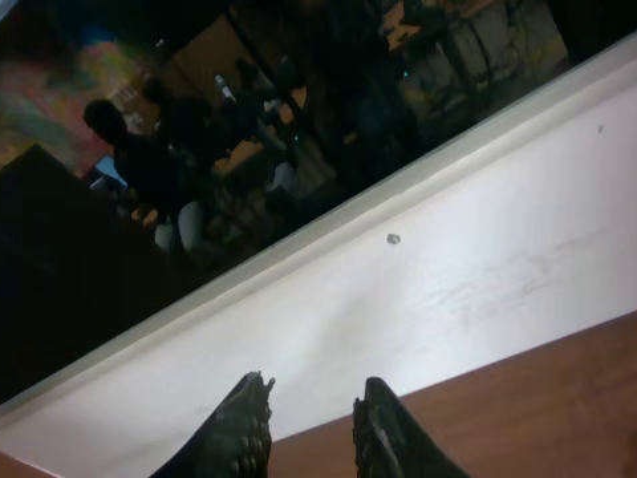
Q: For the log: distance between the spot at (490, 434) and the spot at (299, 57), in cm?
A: roughly 193.5 cm
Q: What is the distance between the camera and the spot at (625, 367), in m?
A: roughly 0.621 m
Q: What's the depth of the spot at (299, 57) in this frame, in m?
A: roughly 2.136 m
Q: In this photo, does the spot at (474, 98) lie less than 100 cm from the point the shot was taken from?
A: no
